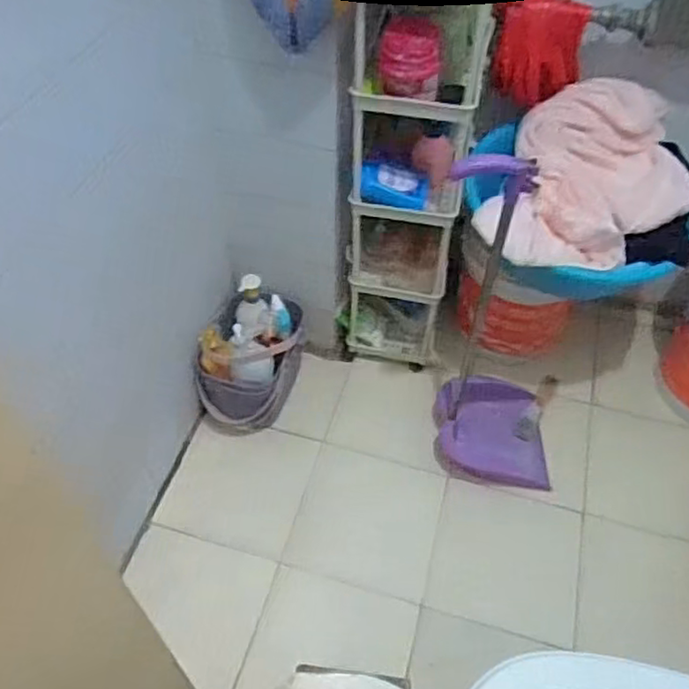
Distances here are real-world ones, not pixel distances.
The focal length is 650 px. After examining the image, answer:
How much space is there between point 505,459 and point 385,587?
1.340ft

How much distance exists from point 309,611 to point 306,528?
167 millimetres

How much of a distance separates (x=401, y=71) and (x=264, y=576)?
973mm

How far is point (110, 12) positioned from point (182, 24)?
0.566ft

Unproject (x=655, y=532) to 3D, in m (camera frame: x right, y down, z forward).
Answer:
(0.667, 0.403, 1.404)

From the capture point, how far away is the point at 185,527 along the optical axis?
1.380 metres

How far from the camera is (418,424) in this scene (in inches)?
63.67

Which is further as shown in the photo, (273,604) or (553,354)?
(553,354)

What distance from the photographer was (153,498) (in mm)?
1370

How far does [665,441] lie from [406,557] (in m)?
0.688

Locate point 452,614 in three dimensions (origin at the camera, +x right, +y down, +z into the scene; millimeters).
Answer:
(214, 538, 1298)

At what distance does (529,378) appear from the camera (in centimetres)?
166.1

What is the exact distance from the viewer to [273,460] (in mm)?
1442

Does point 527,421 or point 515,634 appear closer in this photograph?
point 515,634

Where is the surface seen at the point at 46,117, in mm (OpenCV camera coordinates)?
(-382, -291, 837)

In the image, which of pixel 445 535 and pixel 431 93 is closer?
pixel 431 93

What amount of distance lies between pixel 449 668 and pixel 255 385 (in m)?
0.688

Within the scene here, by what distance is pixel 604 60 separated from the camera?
1309mm

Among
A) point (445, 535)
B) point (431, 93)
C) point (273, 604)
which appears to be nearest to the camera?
point (431, 93)

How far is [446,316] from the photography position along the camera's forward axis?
64.79 inches

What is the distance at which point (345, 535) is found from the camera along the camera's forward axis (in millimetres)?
1387

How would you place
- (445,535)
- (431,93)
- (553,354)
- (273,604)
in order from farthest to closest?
(553,354)
(445,535)
(273,604)
(431,93)

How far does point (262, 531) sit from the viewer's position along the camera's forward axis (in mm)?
1377
